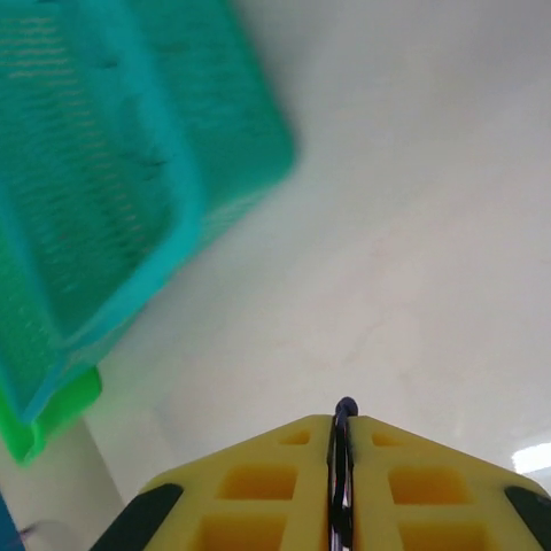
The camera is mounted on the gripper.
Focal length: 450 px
Measured along the approach axis, the fingertips are short of the teal plastic lattice basket located at [88, 186] by 0.307 meters.
